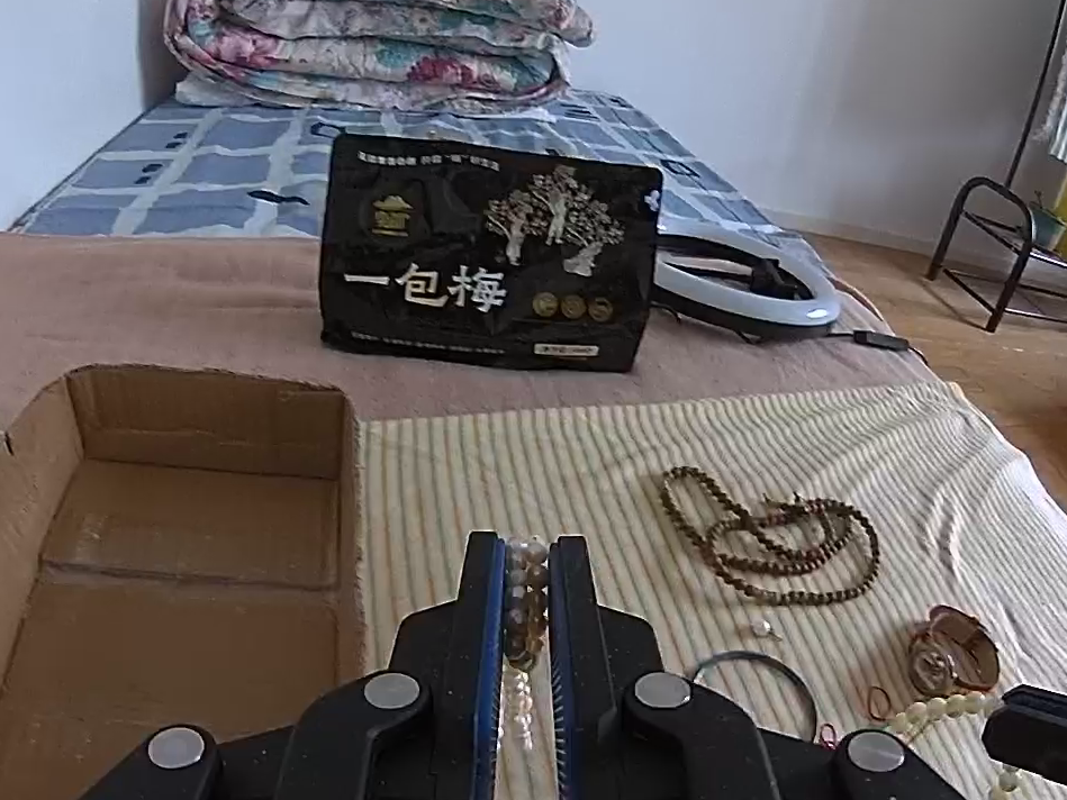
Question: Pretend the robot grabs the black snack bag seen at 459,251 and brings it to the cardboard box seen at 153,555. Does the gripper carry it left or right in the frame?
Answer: left

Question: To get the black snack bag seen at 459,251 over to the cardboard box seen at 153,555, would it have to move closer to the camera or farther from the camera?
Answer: closer

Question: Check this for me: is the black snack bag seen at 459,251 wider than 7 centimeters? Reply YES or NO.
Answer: YES

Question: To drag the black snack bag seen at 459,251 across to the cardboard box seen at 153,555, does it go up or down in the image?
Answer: down

